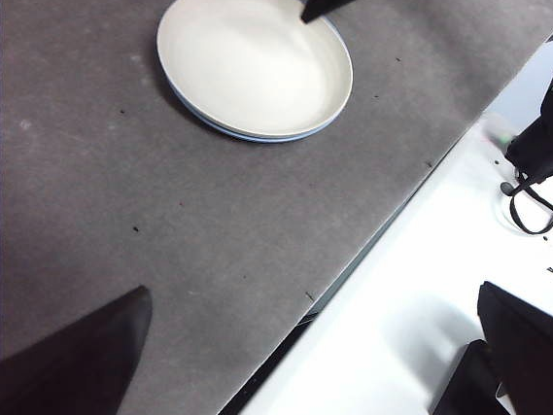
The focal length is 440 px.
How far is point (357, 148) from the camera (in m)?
0.493
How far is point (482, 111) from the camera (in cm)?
58.9
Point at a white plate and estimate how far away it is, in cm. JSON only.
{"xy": [262, 73], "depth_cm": 48.9}
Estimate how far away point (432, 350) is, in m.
0.399
